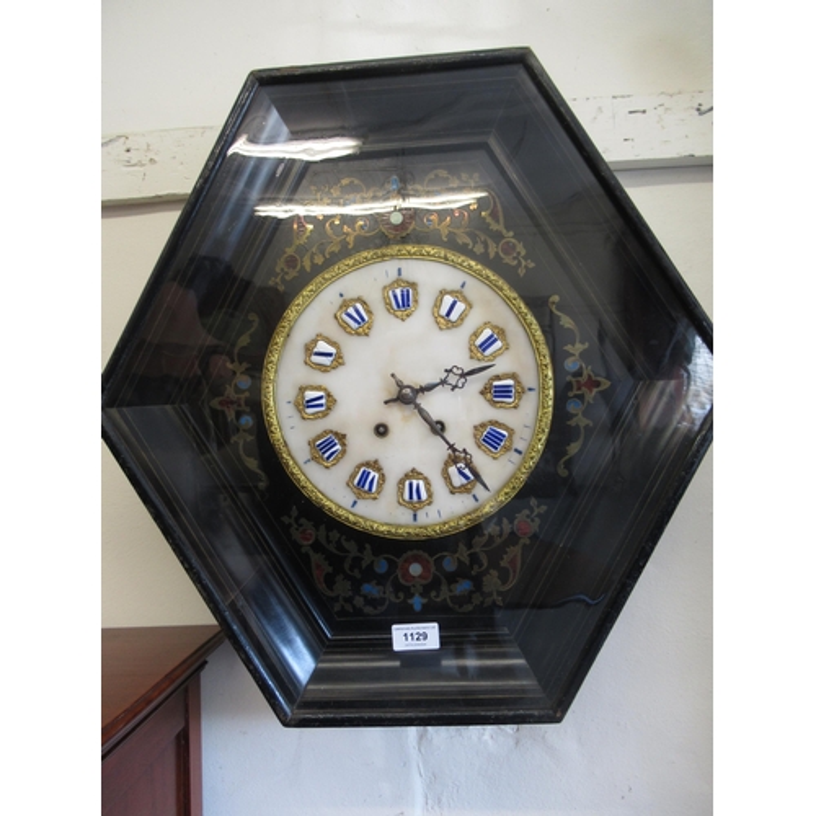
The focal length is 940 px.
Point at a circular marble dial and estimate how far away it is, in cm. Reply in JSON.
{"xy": [407, 390], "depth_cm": 79.8}
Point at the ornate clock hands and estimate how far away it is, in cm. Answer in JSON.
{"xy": [434, 428], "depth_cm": 79.8}
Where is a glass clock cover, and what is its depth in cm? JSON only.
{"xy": [412, 392], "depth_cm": 79.8}
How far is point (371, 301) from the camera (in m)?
0.806
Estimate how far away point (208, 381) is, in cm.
80.4
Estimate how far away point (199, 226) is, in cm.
79.4
